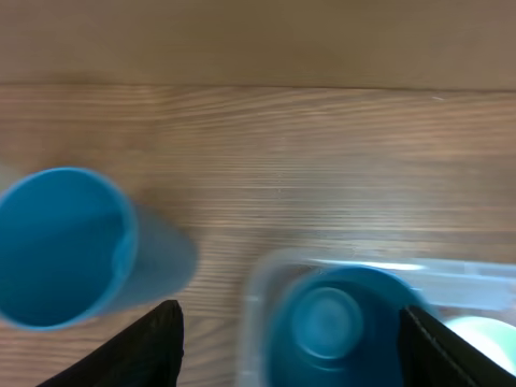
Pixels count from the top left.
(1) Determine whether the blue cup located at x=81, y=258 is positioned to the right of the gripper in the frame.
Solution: nope
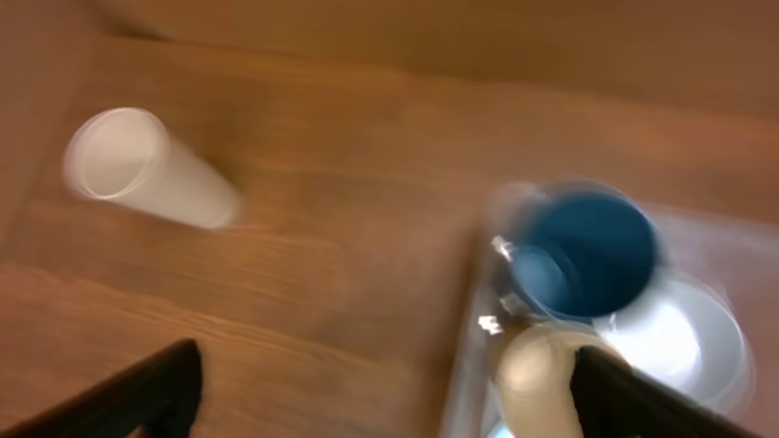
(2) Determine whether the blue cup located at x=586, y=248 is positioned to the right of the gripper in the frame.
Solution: yep
